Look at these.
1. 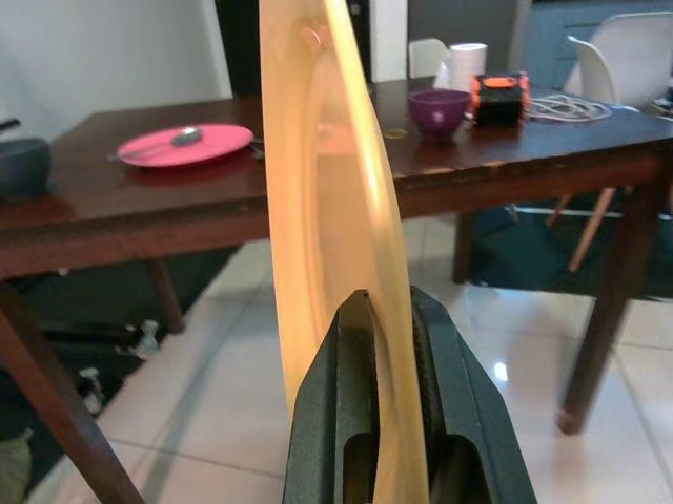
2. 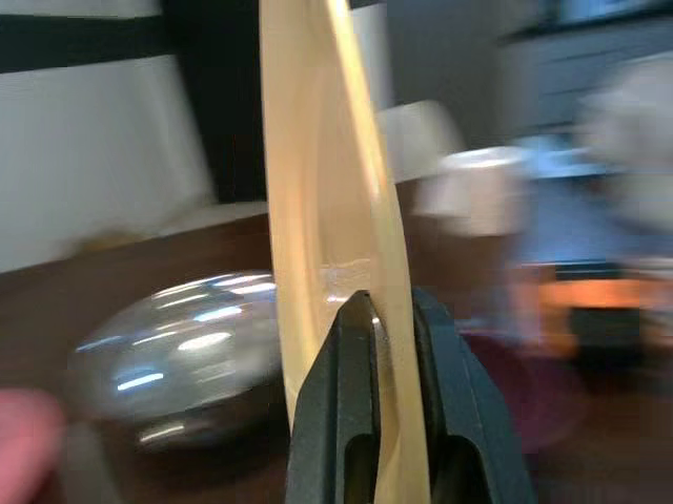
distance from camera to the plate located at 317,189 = 17.5cm.
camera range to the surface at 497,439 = 6.5cm.
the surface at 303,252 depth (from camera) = 19.6cm.
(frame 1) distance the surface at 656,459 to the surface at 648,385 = 19.8cm.
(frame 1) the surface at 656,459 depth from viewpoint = 86.3cm.
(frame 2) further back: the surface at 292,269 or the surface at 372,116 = The surface at 292,269.
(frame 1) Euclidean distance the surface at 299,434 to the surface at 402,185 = 46.2cm.
